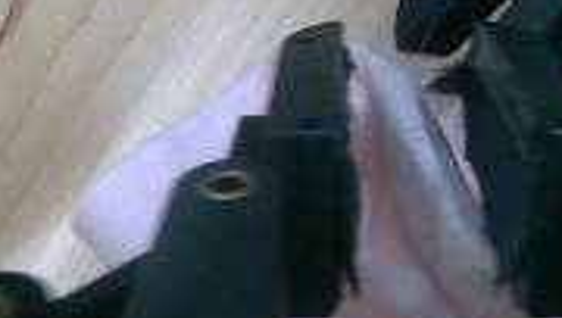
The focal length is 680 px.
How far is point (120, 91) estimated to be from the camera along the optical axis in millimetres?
161

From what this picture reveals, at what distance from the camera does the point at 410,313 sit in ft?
0.33

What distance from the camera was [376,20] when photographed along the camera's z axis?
0.536 feet

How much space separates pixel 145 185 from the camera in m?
0.12

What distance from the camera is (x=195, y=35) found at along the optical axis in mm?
166

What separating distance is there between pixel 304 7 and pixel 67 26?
58 mm

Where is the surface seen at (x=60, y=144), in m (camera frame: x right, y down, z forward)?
(-0.048, -0.004, 0.156)

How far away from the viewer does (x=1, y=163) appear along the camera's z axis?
6.13 inches

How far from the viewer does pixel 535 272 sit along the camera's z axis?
0.07 meters

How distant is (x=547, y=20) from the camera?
115 mm

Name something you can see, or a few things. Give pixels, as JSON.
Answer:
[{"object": "pink cloth", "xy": [407, 232]}]

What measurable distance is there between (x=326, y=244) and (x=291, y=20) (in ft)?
0.34

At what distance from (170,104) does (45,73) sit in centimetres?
3.2

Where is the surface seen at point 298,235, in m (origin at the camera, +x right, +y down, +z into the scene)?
(0.002, 0.008, 0.072)

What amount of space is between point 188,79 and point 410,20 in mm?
56
